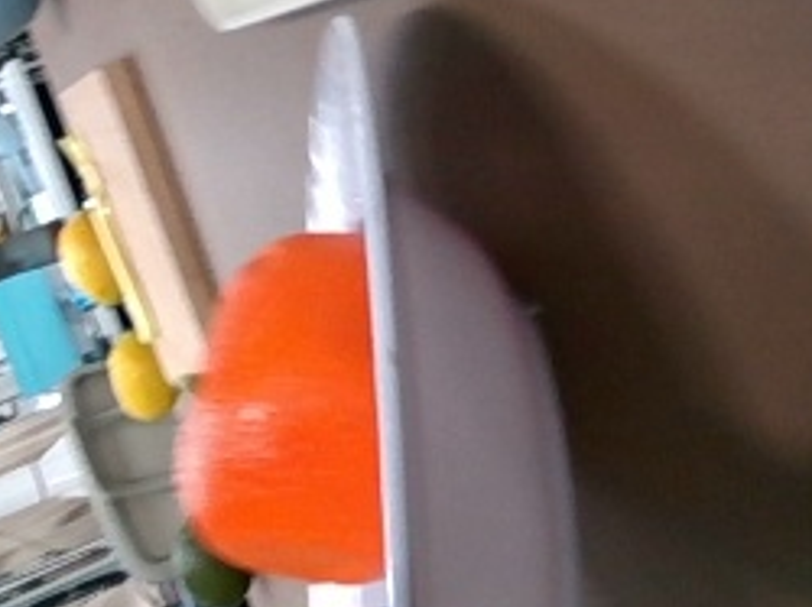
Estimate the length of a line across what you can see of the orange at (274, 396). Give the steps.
True size ≈ 6.3 cm
Edge pixels: (268, 246), (282, 577)
Size in pixels = √((282 - 268)² + (577 - 246)²) = 331 px
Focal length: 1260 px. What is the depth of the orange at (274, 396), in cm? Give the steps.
Distance from the camera = focal length × true size / size in pixels = 1260 × 6.3 / 331 = 24.0 cm
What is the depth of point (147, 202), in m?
0.696
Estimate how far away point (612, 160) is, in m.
0.205
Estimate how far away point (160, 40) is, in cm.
55.5
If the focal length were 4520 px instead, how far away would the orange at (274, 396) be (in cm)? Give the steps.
Distance from the camera = focal length × true size / size in pixels = 4520 × 6.3 / 331 = 86.0 cm
